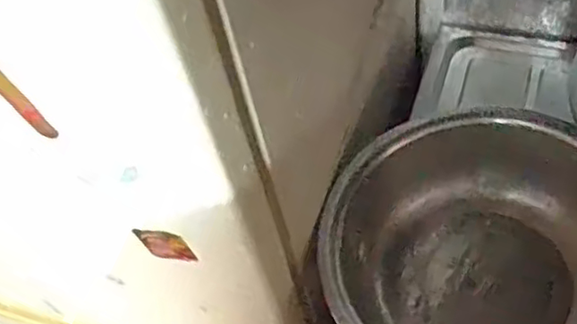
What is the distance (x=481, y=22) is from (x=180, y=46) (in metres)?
0.70

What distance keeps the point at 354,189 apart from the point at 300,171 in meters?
0.10

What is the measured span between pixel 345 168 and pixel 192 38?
340 millimetres

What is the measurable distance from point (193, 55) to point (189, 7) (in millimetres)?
27

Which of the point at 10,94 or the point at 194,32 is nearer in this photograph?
the point at 194,32

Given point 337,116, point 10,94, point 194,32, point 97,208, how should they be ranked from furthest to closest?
point 97,208, point 337,116, point 10,94, point 194,32

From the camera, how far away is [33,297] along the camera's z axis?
922 mm

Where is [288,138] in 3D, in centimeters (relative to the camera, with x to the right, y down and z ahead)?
(0.2, -2.0, 57.5)

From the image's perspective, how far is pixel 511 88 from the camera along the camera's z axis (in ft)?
2.90

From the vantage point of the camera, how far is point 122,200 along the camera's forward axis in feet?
2.83

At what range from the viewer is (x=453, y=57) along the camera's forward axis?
93.1 cm

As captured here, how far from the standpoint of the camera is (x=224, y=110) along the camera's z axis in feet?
1.42

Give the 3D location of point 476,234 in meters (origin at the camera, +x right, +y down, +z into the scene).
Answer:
(0.213, 0.081, 0.707)

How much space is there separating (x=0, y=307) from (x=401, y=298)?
55.8 centimetres

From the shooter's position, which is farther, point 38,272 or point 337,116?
point 38,272

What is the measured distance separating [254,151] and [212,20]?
120 mm

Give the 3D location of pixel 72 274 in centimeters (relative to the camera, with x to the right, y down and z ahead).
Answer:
(-28.5, 15.3, 91.0)

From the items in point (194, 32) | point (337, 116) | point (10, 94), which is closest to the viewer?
point (194, 32)

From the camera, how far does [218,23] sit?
41.2 cm

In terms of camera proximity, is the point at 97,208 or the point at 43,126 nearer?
the point at 43,126

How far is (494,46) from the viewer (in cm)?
93.2

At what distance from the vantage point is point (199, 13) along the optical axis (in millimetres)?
385

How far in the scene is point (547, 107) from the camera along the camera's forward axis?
0.85m
